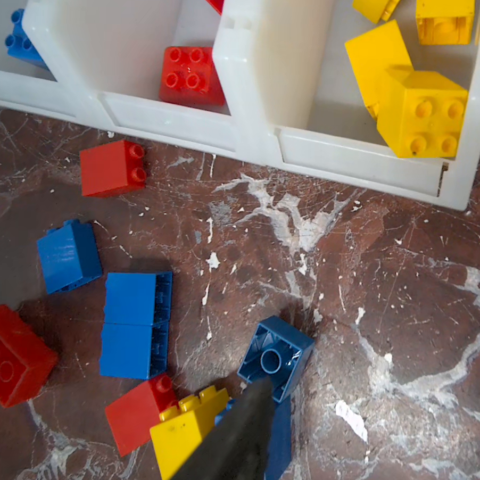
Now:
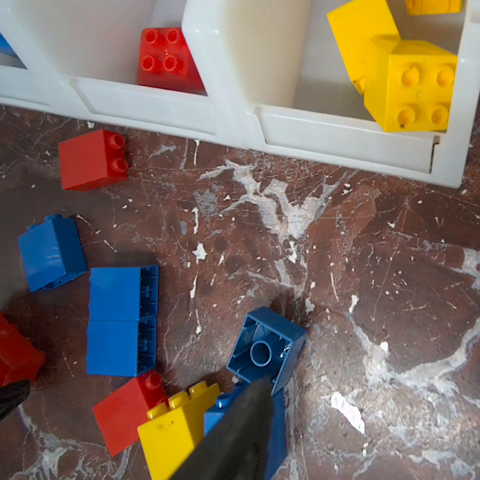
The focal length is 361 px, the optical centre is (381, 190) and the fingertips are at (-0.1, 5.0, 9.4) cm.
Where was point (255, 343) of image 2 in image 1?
[266, 350]
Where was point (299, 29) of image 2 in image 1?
[316, 53]
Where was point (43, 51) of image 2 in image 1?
[75, 67]
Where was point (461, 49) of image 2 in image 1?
[472, 87]
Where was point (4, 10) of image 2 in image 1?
[42, 30]
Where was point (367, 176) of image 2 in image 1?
[377, 195]
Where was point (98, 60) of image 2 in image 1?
[123, 76]
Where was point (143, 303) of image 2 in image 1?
[157, 308]
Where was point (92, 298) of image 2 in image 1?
[108, 302]
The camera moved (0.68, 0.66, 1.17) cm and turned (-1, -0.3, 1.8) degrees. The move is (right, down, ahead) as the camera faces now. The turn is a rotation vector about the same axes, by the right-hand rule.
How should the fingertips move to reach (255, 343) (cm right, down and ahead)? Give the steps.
Same point in image 1: (266, 350)
Lens distortion: small
With the camera's turn undone = (266, 350) rotated by (1, 0.3, -1.8) degrees = (274, 346)
Shift in x = 274 − 255 = 19 px
Pixels from centre = 274 − 381 = -107 px
Depth = (focal length × move right − pixels from centre × move ahead) / shift = (361 × 0.68 − (-107) × 1.17) / 19 = (245.48 − (-125.19)) / 19 = 370.67 / 19 = 19.5 cm
Right of the camera ≈ -6.8 cm
Down from the camera ≈ 7.7 cm
From the fingertips = (right, down, depth) − fingertips = (-6.8, 7.7, 19.5) − (-0.1, 5.0, 9.4) = (-6.7, 2.7, 10.1) cm
Between the fingers? no
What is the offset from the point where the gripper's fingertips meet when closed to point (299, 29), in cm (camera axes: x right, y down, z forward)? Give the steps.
Same point in image 1: (316, 53)
Lens distortion: small
With the camera's turn undone = (316, 53) rotated by (1, 0.3, -1.8) degrees = (313, 48)
Shift in y = 48 − 29 = 19 px
Pixels from centre = 48 − 190 = -142 px
Depth = (focal length × move down − pixels from centre × move ahead) / shift = (361 × 0.66 − (-142) × 1.17) / 19 = (238.26 − (-166.14)) / 19 = 404.4 / 19 = 21.3 cm
Right of the camera ≈ -4.8 cm
Down from the camera ≈ -9.0 cm
From the fingertips = (right, down, depth) − fingertips = (-4.8, -9.0, 21.3) − (-0.1, 5.0, 9.4) = (-4.7, -14.0, 11.9) cm
Between the fingers? no
